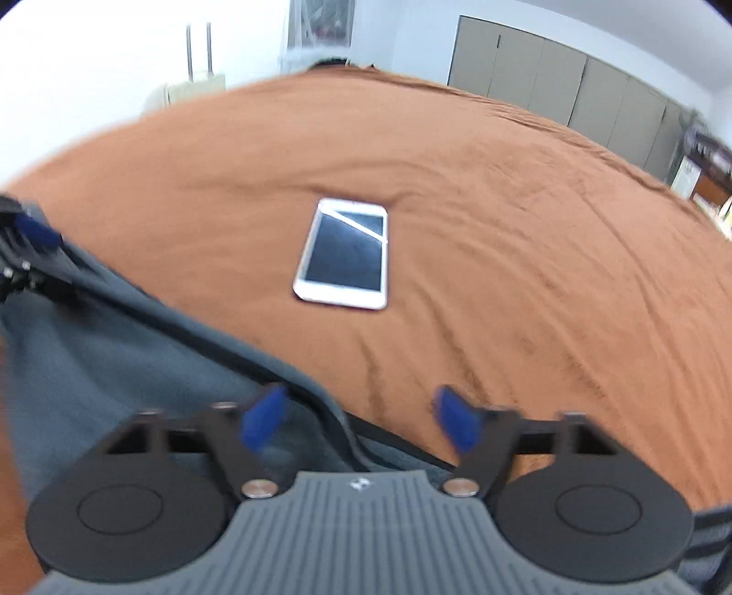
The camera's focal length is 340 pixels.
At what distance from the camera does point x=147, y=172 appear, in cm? Depth: 37cm.
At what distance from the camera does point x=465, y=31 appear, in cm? Depth: 228cm.
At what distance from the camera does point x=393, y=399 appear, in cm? Depth: 19cm.
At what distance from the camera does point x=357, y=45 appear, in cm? Depth: 237cm.
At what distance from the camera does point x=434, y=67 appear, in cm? Depth: 270cm.
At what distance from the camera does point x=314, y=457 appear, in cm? Depth: 14cm.
